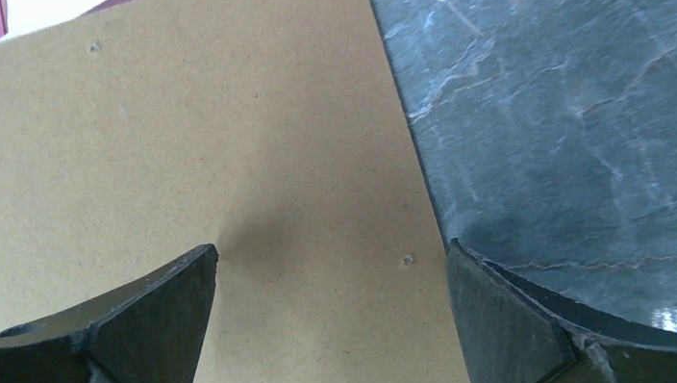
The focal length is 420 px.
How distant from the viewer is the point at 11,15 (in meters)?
0.312

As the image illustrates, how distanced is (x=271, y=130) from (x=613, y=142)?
11.2 centimetres

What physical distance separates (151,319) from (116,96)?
10.8 cm

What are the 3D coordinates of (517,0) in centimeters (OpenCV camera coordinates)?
(5.7, -6.0, 13.4)

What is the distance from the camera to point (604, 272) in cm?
12.7

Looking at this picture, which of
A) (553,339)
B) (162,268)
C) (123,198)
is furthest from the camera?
(123,198)

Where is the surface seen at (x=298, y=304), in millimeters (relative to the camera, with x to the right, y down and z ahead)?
(-15, 44, 159)

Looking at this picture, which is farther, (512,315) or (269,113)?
(269,113)

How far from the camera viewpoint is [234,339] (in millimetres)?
163

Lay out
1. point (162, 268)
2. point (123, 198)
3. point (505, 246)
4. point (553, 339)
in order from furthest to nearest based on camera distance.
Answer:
point (123, 198) → point (505, 246) → point (162, 268) → point (553, 339)

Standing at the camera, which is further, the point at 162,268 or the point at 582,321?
the point at 162,268

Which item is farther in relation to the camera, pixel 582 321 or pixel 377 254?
pixel 377 254

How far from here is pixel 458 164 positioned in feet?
0.486

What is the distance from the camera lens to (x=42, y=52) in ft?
0.557

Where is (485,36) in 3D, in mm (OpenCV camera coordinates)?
(49, -51, 140)

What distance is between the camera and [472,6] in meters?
0.141

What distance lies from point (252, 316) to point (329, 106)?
8.7 centimetres

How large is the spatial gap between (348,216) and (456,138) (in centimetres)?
4.9

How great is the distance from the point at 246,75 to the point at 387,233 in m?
0.080

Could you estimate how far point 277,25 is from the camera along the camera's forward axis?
169 millimetres

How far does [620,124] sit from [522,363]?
78mm

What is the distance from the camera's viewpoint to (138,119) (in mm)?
163

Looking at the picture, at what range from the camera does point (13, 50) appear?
171mm
